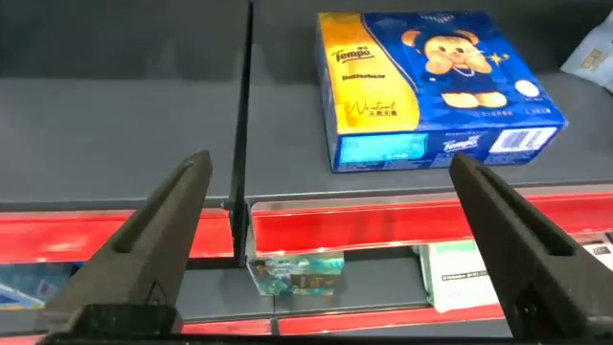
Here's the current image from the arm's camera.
1. If I'm looking through this camera, how far away is the spot at (603, 295)? Roughly is fine. Answer in a sentence.
It's roughly 6 centimetres from the lens.
2. Quick one: depth of the spot at (233, 251)? Roughly is fine. Tell me briefly.
Approximately 25 centimetres.
3. For this image, determine the depth of the spot at (41, 144). Roughly is fine. Tell me briefly.
25 centimetres.
4. How far back from the lens is the spot at (463, 66)? Roughly is fine. Tell me briefly.
Around 24 centimetres.
5. What distance is the spot at (454, 117) from the camera at? Roughly is fine. Tell me briefly.
21 centimetres.
6. At what distance from the camera does the spot at (593, 75) appear? Roughly is fine. Answer in a sentence.
It's about 31 centimetres away.
7. Please report the distance between the lens and the spot at (315, 116). Roughly is fine. Tell me briefly.
Depth: 28 centimetres.
